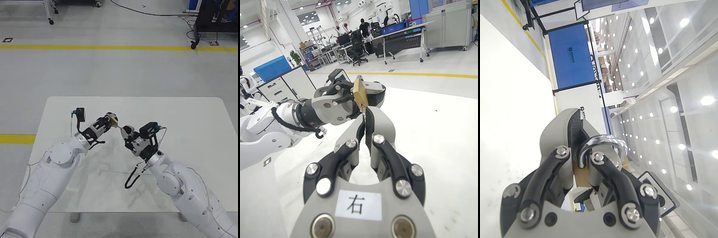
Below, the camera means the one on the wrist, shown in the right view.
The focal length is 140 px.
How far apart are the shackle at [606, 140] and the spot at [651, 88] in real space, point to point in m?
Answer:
5.60 m
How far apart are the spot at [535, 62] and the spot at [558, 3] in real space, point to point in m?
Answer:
1.30 m
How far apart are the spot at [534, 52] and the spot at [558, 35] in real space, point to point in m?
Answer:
1.18 m
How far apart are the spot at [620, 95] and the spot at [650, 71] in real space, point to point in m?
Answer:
1.39 m
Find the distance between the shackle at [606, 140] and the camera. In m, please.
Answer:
0.12 m
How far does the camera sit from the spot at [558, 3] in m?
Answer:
2.59 m
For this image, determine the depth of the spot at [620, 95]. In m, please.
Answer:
5.69 m
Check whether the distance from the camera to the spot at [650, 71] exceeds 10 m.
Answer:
no
